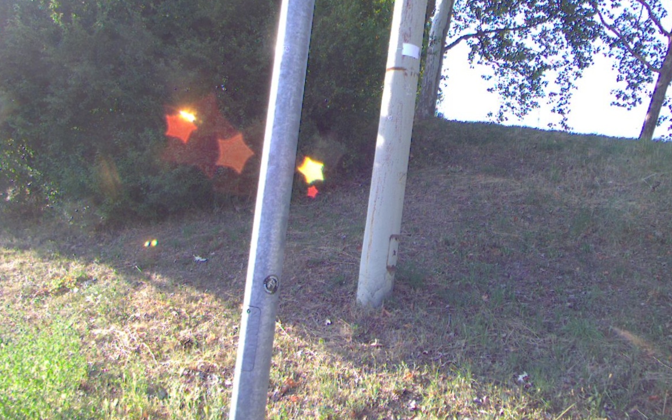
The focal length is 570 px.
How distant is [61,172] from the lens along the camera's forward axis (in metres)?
9.17

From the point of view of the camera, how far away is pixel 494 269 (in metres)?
6.26

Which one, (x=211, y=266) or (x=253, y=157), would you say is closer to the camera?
(x=211, y=266)

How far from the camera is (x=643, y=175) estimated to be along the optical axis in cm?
926

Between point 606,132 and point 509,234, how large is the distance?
18.7ft

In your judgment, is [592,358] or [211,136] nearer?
[592,358]

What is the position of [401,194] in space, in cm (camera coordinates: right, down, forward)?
(65, -14, 558)

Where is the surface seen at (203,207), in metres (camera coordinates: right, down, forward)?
(-2.08, -0.02, 9.40)

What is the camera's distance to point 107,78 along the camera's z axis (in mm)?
8760

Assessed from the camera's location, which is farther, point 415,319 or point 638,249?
point 638,249

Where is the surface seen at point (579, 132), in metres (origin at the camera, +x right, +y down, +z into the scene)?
(5.28, -1.61, 11.97)

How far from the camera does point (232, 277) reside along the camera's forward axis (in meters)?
6.65

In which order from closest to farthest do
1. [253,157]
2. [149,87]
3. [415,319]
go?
[415,319]
[149,87]
[253,157]

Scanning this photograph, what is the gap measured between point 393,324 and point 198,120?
5.53 metres

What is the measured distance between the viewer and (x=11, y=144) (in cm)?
934

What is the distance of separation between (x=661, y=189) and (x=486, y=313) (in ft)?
16.9

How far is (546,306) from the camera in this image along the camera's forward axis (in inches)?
215

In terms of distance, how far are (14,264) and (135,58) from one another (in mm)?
3238

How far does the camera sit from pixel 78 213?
8.97 m

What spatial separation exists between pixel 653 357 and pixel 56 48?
8.99 m

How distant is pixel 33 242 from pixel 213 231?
121 inches

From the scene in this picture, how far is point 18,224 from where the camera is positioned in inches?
405

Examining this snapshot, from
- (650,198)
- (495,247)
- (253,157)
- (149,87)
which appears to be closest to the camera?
(495,247)
